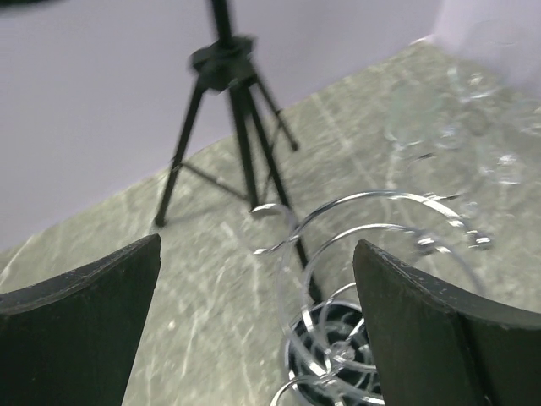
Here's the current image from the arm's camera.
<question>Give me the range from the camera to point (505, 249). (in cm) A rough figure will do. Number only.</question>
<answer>48</answer>
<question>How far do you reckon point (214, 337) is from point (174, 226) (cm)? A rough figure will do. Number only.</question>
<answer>19</answer>
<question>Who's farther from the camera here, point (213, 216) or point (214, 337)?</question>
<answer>point (213, 216)</answer>
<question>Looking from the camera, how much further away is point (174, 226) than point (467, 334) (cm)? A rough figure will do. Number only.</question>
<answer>48</answer>
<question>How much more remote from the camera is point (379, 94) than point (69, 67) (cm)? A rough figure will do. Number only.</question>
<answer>26</answer>
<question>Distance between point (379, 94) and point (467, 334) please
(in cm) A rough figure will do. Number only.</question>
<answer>70</answer>
